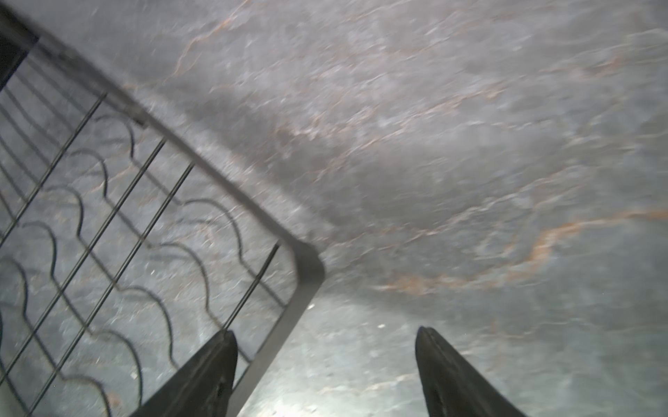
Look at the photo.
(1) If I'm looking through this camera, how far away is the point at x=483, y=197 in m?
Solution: ~0.146 m
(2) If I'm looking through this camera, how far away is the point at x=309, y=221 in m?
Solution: ~0.168 m
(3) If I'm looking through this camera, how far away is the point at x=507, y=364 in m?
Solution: ~0.128 m
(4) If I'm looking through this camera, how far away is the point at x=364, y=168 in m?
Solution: ~0.167 m
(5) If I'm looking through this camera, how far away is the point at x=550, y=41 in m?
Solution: ~0.153 m
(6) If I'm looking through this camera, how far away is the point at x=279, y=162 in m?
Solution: ~0.183 m
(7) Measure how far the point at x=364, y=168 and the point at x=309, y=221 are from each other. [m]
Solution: ~0.053 m
